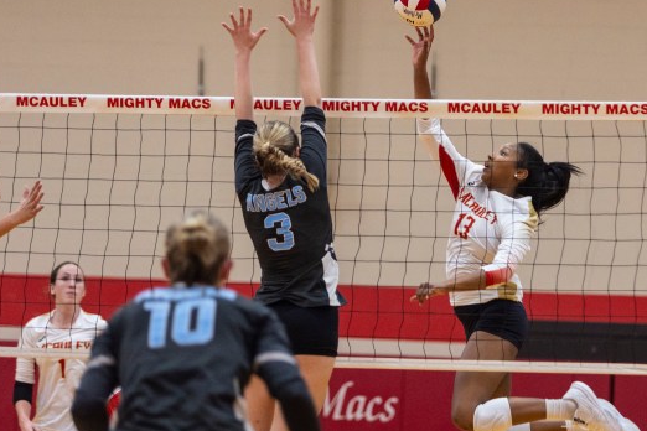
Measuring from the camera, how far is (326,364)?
11.6 metres

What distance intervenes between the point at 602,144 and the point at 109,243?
14.8 ft

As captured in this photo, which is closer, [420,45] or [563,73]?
[420,45]

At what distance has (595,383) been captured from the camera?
20760 mm

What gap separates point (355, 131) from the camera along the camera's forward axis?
74.0 ft

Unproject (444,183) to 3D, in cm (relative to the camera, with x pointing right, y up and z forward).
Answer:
(108, 28, 2254)

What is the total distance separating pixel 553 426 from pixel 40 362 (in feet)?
13.7

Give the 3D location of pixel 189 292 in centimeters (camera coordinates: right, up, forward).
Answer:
(-40, -23, 757)

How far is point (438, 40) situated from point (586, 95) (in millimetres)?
1430

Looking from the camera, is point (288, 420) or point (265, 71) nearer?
point (288, 420)

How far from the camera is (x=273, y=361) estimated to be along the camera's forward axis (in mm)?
7396

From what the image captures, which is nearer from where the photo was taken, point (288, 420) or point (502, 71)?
point (288, 420)

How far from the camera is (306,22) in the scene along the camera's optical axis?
1246 cm

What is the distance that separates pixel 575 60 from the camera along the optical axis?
2270cm

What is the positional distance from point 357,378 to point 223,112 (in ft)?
24.9

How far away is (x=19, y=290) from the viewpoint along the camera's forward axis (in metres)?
21.8

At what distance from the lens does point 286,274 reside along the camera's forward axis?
1163 cm

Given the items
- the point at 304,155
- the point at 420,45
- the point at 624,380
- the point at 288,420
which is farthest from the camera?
the point at 624,380

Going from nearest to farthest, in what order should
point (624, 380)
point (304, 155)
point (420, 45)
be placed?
1. point (304, 155)
2. point (420, 45)
3. point (624, 380)

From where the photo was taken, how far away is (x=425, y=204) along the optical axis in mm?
22477

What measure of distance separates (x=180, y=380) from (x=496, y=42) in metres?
15.8

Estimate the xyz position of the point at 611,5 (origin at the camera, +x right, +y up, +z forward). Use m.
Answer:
(2.61, 1.90, 22.82)

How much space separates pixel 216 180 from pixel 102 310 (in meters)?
1.67
